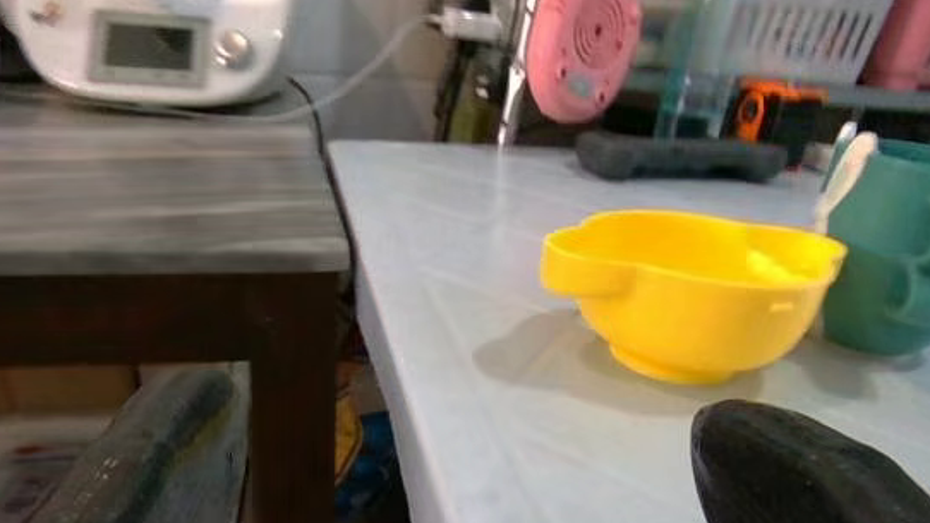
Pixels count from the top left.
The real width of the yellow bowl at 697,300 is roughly 0.111 metres.
